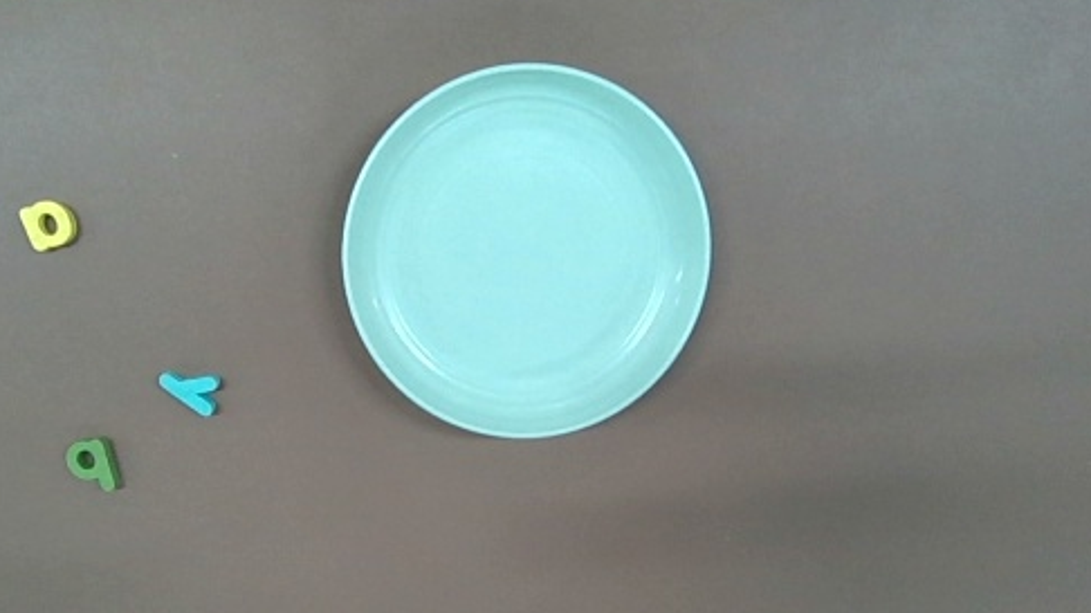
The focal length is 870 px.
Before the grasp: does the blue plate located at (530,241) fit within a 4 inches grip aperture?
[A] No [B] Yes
A
